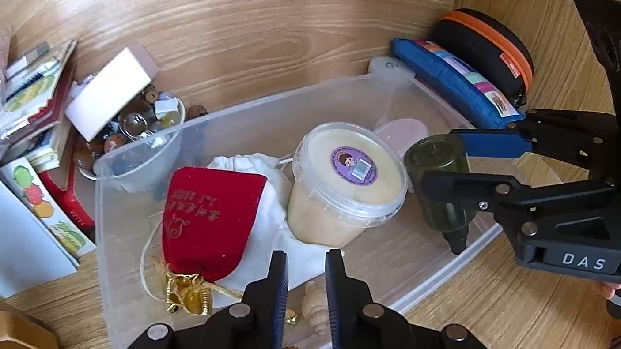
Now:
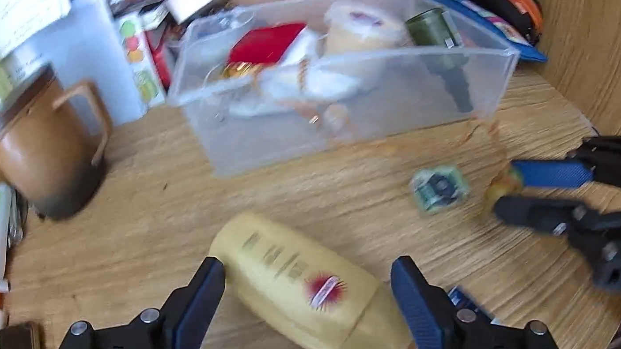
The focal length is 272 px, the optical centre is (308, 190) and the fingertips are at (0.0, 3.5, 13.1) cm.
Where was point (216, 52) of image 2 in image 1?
[143, 184]
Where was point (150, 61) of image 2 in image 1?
[63, 212]
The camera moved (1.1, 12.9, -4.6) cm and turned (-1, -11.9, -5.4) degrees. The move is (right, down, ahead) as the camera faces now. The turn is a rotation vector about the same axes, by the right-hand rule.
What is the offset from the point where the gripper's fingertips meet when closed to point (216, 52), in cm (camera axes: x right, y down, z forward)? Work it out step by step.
Match in image 1: (143, 184)
Lens distortion: too large to triangulate
Depth by eye ≈ 24.9 cm
Right of the camera ≈ -9.7 cm
Down from the camera ≈ -14.6 cm
Offset = (right, down, depth) - fingertips = (-9.7, -14.6, 24.9) - (0.0, 3.5, 13.1) = (-9.7, -18.1, 11.8) cm
Is that point where the fingertips would close? no
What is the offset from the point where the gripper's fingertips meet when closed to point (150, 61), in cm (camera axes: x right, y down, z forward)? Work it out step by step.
Match in image 1: (63, 212)
Lens distortion: too large to triangulate
Depth by eye ≈ 21.8 cm
Right of the camera ≈ -15.9 cm
Down from the camera ≈ -13.1 cm
Offset = (right, down, depth) - fingertips = (-15.9, -13.1, 21.8) - (0.0, 3.5, 13.1) = (-15.9, -16.6, 8.7) cm
Is that point where the fingertips would close? no
